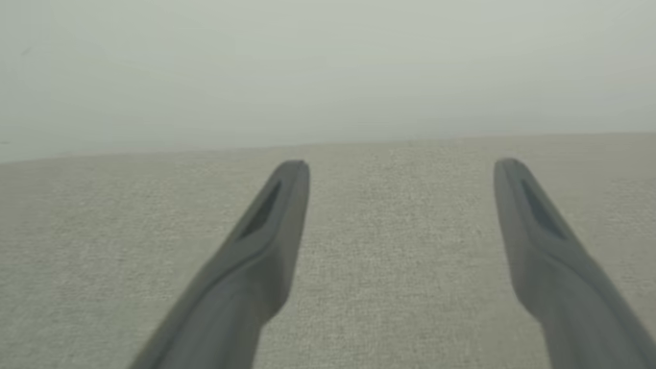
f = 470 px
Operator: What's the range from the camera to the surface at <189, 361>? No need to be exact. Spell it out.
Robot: Seven centimetres
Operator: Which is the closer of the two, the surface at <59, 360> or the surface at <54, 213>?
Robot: The surface at <59, 360>
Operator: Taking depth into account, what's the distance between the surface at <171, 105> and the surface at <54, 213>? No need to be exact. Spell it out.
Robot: Twenty-four centimetres
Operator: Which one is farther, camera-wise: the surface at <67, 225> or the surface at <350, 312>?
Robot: The surface at <67, 225>
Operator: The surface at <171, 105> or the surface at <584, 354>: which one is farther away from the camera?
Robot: The surface at <171, 105>
